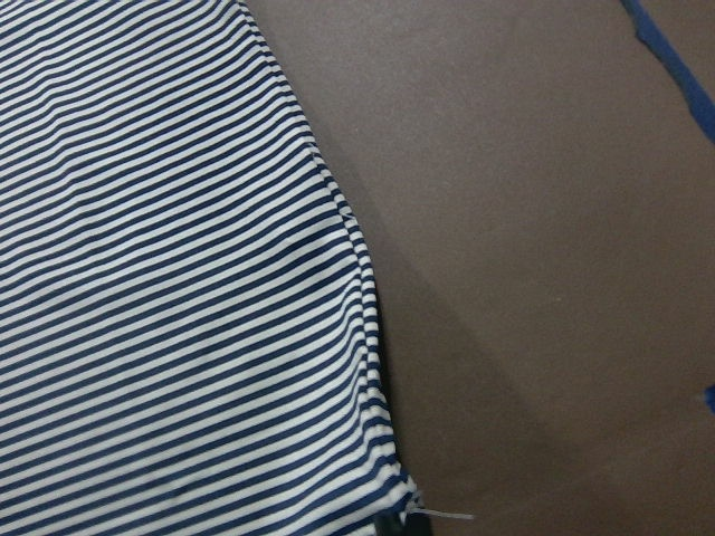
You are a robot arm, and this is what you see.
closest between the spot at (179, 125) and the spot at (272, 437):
the spot at (272, 437)
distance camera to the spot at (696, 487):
183 millimeters
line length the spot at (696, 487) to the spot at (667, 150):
130 millimeters
